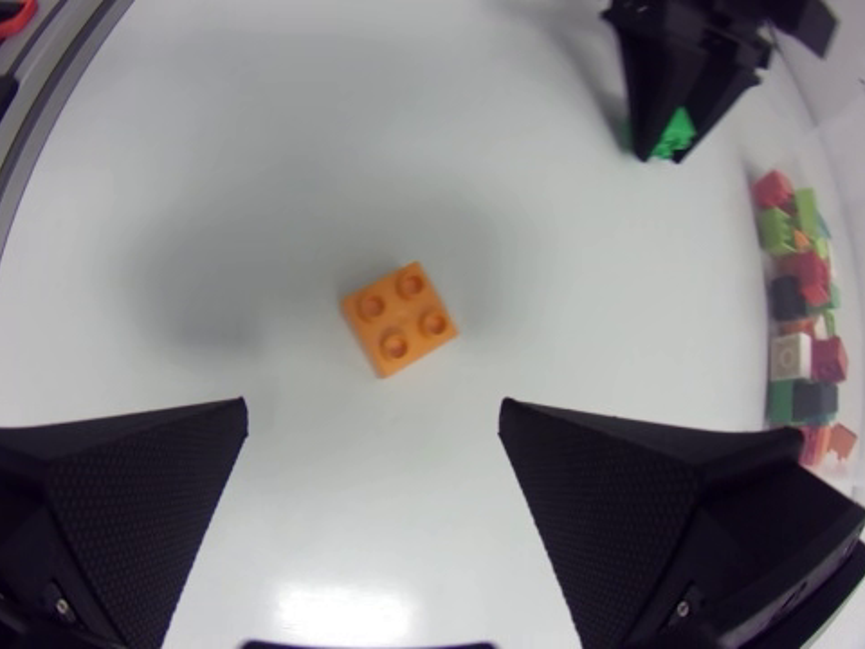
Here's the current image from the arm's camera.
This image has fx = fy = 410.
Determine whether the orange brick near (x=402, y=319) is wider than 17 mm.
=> Yes
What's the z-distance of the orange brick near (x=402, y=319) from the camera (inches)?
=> Roughly 5.7 in.
